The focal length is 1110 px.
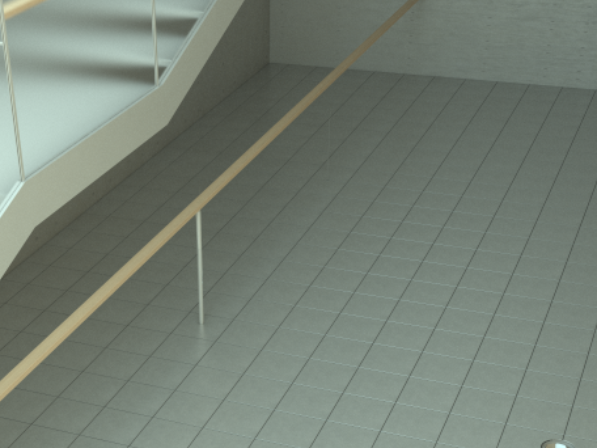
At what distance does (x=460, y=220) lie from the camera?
9110 mm

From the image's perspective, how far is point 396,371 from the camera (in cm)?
699

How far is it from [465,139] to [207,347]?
438 centimetres

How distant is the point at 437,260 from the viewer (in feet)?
27.7

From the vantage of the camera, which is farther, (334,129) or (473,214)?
(334,129)

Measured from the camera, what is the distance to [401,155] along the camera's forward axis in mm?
10424

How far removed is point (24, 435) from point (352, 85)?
6.87 m

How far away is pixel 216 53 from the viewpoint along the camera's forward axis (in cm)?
1157

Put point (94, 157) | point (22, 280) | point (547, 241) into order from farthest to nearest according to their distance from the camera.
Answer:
point (547, 241) → point (22, 280) → point (94, 157)

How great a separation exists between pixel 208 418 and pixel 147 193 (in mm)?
3547

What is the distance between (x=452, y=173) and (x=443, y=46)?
9.00 ft

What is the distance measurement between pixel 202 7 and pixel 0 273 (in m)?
2.59

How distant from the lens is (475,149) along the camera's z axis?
34.6 ft

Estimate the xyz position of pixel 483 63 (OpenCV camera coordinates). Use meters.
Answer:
(1.86, -1.56, 12.33)

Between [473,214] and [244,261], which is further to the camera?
[473,214]

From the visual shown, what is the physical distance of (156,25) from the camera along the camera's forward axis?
21.6 feet

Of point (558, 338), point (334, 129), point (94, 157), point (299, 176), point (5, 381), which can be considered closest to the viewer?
point (5, 381)

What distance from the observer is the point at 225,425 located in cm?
640

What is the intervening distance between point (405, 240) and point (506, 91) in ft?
12.4

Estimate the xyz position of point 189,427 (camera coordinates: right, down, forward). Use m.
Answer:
(-0.62, 1.16, 6.37)

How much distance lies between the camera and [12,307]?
7726 millimetres

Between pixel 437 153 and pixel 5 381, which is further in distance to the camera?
pixel 437 153

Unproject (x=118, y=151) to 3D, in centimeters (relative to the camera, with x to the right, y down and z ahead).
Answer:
(-99, -39, 627)
